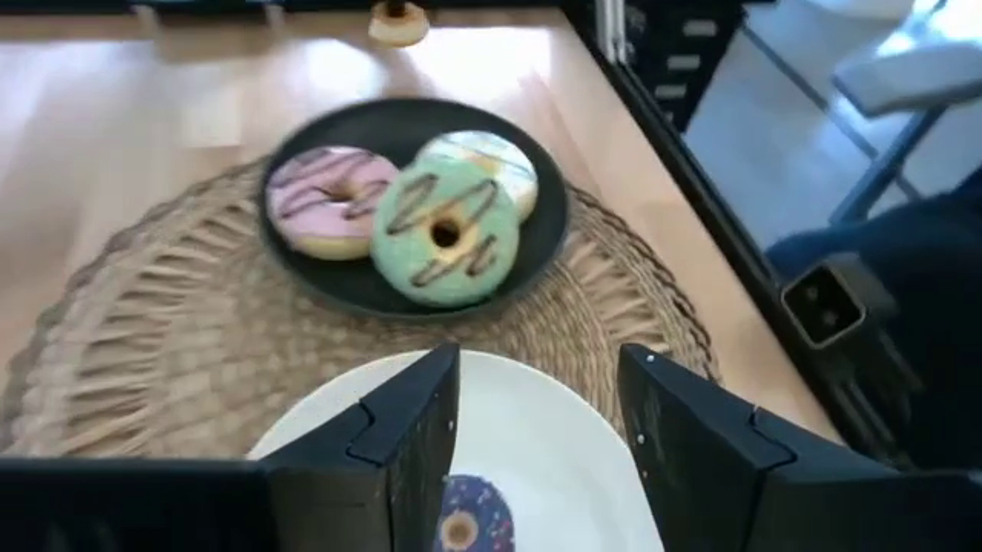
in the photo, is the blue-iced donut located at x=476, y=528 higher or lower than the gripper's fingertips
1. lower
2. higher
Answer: 1.
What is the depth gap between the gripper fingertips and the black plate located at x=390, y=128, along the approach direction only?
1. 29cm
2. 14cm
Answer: 1.
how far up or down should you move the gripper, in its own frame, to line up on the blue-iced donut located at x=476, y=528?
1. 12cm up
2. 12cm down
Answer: 2.
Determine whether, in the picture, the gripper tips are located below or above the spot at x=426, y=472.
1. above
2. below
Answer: 1.
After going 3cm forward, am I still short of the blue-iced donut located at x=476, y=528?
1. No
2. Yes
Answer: 2.
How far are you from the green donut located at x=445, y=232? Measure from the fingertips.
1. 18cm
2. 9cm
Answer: 1.
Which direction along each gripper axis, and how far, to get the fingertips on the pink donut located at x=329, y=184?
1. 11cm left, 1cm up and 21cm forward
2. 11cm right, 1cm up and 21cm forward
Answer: 1.
